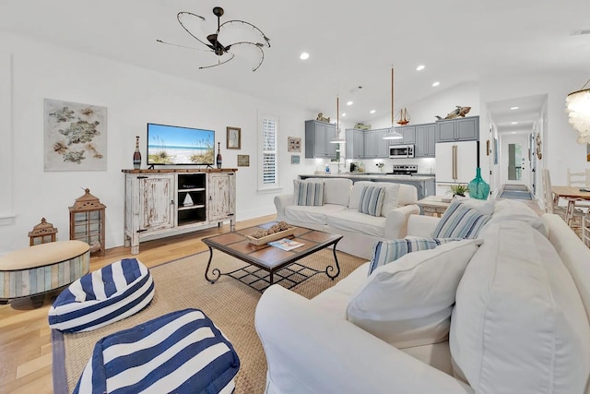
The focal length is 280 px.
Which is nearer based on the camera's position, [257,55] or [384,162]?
[257,55]

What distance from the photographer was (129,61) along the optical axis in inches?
153

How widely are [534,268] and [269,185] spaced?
5.76 m

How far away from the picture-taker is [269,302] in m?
1.08

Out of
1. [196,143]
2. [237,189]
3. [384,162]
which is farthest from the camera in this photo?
[384,162]

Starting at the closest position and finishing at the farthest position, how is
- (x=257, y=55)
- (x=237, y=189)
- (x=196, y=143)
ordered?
(x=257, y=55) < (x=196, y=143) < (x=237, y=189)

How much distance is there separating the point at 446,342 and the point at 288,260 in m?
1.33

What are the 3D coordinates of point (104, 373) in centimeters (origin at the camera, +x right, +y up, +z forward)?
(-82, -76, 119)

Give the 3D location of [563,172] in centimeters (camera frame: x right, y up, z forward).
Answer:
(515, 48, 528)

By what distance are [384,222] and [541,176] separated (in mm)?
6086

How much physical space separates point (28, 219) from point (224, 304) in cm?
282

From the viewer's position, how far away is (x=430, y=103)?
7.45 meters

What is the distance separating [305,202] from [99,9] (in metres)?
3.32

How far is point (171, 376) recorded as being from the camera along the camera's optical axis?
1195 millimetres

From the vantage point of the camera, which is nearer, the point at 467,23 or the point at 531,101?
the point at 467,23

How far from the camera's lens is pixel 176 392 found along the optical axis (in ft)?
3.69

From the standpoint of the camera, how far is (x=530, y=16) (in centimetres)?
341

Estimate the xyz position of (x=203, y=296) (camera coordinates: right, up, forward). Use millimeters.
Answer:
(-827, -898, 2482)

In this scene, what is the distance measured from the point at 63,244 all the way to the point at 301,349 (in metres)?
2.77

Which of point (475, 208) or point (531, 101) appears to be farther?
point (531, 101)

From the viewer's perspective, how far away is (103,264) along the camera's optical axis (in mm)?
3285

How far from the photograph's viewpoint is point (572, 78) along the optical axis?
16.7ft

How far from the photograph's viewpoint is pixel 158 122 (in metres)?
4.32
